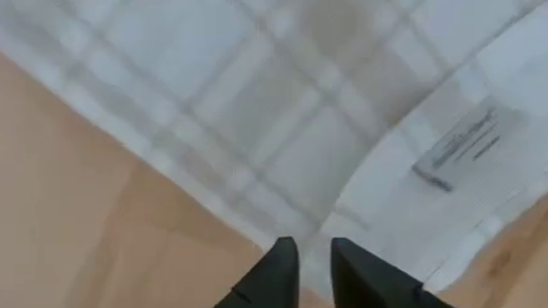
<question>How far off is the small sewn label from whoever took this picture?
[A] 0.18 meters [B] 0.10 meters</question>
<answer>A</answer>
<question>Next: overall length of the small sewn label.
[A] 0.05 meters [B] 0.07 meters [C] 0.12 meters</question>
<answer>A</answer>
